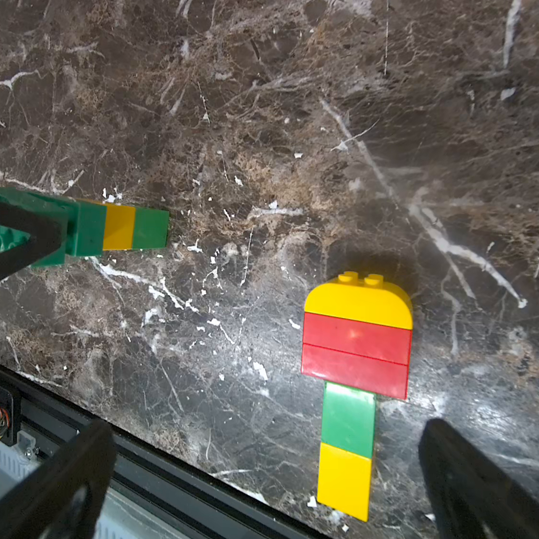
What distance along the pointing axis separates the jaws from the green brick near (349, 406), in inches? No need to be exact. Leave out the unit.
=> 3
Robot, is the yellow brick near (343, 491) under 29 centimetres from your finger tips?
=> Yes
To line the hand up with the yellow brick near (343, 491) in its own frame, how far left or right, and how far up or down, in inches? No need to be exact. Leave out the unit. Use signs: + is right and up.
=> 2, -5
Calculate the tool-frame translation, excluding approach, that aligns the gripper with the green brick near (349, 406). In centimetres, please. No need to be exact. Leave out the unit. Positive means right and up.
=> 5, -8
